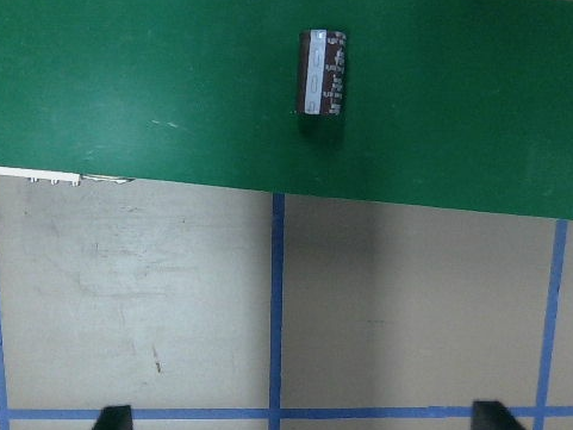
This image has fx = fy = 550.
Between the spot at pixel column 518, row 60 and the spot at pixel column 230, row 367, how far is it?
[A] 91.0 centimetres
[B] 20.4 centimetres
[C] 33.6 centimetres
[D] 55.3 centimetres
[C]
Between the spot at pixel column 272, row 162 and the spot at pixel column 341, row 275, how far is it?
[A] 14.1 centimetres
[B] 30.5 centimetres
[A]
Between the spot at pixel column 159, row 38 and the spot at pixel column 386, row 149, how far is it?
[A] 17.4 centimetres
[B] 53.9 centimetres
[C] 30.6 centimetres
[A]
